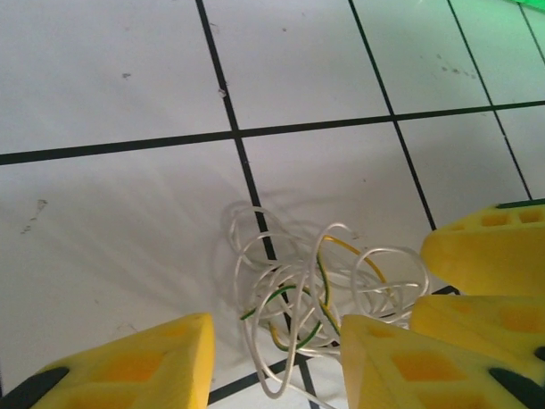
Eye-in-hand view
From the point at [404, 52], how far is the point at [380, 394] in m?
About 0.218 meters.

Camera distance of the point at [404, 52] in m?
About 0.225 meters.

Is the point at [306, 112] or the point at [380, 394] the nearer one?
The point at [380, 394].

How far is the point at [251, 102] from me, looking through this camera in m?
About 0.168 meters.

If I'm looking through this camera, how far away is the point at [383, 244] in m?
About 0.178 meters.

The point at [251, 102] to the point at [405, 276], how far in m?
About 0.116 meters.

